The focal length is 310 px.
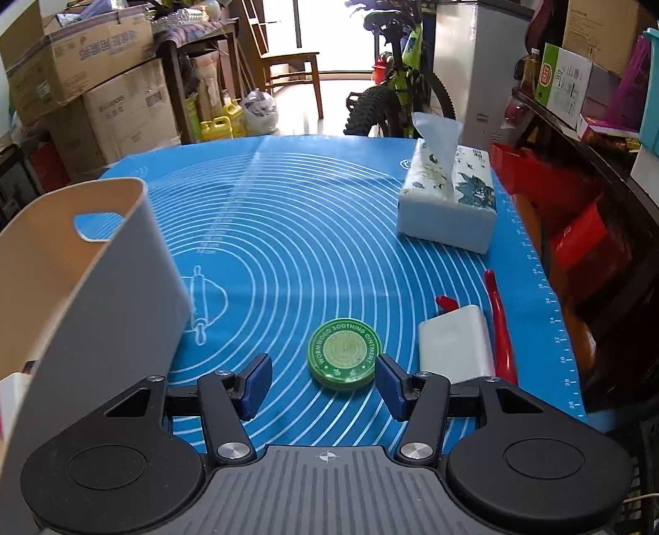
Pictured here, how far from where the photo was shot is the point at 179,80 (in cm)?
93.8

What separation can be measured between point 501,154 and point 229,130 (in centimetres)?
111.9

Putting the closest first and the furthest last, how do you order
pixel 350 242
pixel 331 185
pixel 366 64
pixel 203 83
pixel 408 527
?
pixel 408 527
pixel 350 242
pixel 331 185
pixel 203 83
pixel 366 64

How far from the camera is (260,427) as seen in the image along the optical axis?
17.3 cm

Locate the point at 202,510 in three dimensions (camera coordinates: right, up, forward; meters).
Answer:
(-0.021, -0.040, 0.037)

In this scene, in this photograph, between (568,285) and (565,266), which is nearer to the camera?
(568,285)

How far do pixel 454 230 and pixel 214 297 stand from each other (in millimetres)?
218

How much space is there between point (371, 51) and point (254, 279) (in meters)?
3.04

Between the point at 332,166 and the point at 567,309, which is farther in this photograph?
the point at 567,309

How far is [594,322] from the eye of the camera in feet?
1.56

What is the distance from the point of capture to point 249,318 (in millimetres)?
233

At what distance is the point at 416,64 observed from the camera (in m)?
0.85

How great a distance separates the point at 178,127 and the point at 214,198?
0.95 metres

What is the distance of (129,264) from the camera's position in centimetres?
14.4

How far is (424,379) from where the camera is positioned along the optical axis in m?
0.09

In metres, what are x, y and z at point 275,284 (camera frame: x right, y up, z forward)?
(-0.045, -0.014, 0.257)

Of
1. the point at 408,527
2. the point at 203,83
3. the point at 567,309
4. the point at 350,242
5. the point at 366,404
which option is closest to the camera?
the point at 408,527

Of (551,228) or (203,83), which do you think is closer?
(551,228)

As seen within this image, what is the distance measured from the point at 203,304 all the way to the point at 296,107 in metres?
2.02

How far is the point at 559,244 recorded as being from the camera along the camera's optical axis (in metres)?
0.63

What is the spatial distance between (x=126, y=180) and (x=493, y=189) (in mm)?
305

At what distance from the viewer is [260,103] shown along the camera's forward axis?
1.52m

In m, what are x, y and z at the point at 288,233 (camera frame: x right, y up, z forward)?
(-0.039, 0.033, 0.300)
